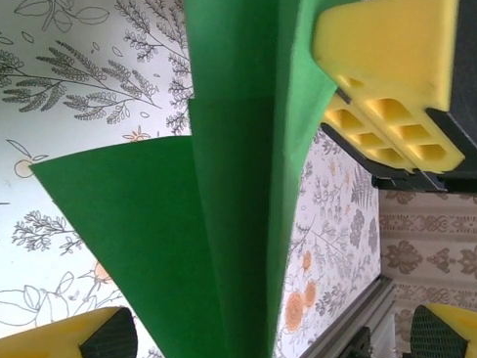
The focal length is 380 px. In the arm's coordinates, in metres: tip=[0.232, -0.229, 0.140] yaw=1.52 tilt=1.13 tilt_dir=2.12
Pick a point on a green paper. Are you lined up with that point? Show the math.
Green paper: pixel (185, 285)
Spot straight below the gripper: (5, 282)
Gap right in the image ~ -0.009 m, after correcting for the viewing angle (in raw pixels, the point is right of the landing spot)
Gap up in the image ~ 0.010 m
Image right, in the arm's axes = (cos(yaw), sin(yaw)) = (cos(1.52), sin(1.52)) = (0.051, 0.999)
Image up, in the arm's axes = (-sin(yaw), cos(yaw)) = (-0.999, 0.051)
Move = gap right * image right + gap up * image up = -0.009 * (0.051, 0.999) + 0.010 * (-0.999, 0.051) = (-0.010, -0.008) m
Target = tip + move = (0.232, -0.229) + (-0.010, -0.008) = (0.222, -0.237) m
Length of the move = sqrt((-0.010)**2 + (-0.008)**2) = 0.013 m
Lined up (within 0.02 m)? 0.013 < 0.02, so yes
